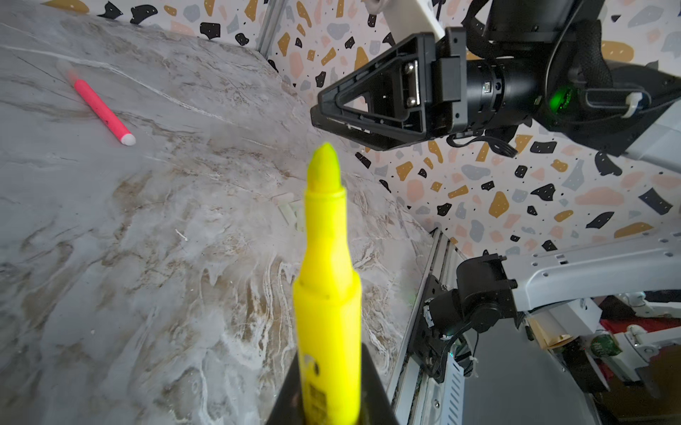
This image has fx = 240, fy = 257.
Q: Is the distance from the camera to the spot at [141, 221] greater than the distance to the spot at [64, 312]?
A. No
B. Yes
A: B. Yes
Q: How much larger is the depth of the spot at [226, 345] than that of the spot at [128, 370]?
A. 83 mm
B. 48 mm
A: B. 48 mm
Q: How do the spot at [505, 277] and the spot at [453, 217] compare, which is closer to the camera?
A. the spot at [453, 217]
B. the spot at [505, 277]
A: B. the spot at [505, 277]
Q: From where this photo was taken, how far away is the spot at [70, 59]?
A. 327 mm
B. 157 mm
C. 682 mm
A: A. 327 mm
